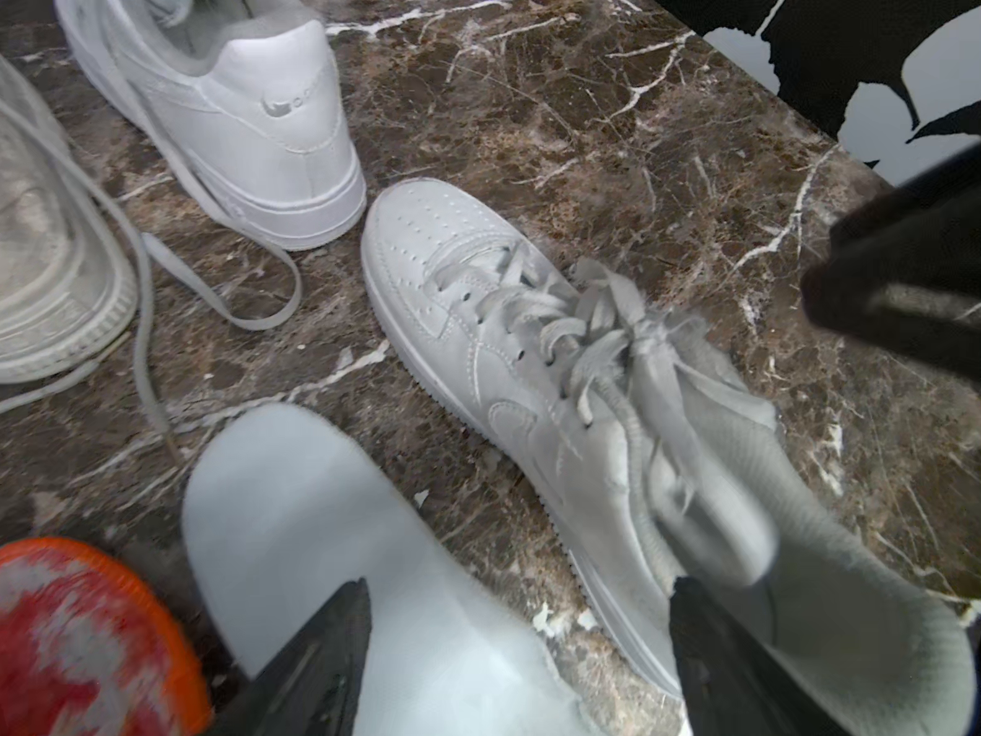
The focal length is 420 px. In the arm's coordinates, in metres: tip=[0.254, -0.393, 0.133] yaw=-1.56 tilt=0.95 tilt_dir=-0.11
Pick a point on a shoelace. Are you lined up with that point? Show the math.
Shoelace: pixel (587, 318)
Where the gripper would land if it went straight down: (474, 592)
Error right in the picture ≈ 0.035 m
Error up in the picture ≈ 0.092 m
Picture right, in the arm's axes = (cos(yaw), sin(yaw)) = (cos(-1.56), sin(-1.56)) = (0.011, -1.000)
Picture up, in the arm's axes = (-sin(yaw), cos(yaw)) = (1.000, 0.011)
Move = error right · picture right + error up · picture up = 0.035 · (0.011, -1.000) + 0.092 · (1.000, 0.011) = (0.092, -0.034) m
New position = tip + move = (0.254, -0.393) + (0.092, -0.034) = (0.346, -0.427) m
Distance to move = √(0.092² + (-0.034)²) = 0.098 m
Lined up (within 0.02 m)? 0.098 ≥ 0.02, so no
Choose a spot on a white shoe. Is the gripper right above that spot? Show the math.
White shoe: pixel (220, 73)
Where the gripper would land if it went straight down: (474, 592)
Error right in the picture ≈ -0.118 m
Error up in the picture ≈ 0.176 m
Picture right, in the arm's axes = (cos(yaw), sin(yaw)) = (cos(-1.56), sin(-1.56)) = (0.011, -1.000)
Picture up, in the arm's axes = (-sin(yaw), cos(yaw)) = (1.000, 0.011)
Move = error right · picture right + error up · picture up = -0.118 · (0.011, -1.000) + 0.176 · (1.000, 0.011) = (0.175, 0.120) m
New position = tip + move = (0.254, -0.393) + (0.175, 0.120) = (0.429, -0.273) m
Distance to move = √(0.175² + 0.120²) = 0.212 m
Lined up (within 0.02 m)? 0.212 ≥ 0.02, so no
